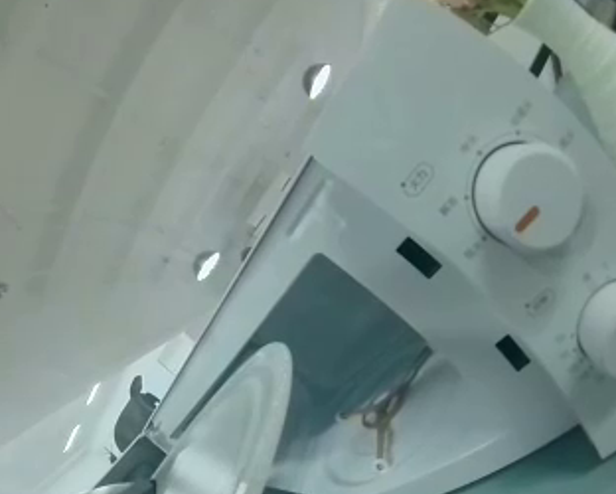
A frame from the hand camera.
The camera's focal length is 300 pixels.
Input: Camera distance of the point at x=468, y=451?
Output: approximately 7.2 in
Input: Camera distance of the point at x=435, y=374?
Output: approximately 11.5 in
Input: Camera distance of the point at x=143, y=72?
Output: approximately 104.6 in
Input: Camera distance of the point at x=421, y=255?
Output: approximately 6.4 in
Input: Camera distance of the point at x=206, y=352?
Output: approximately 8.3 in
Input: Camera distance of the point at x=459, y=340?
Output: approximately 6.6 in
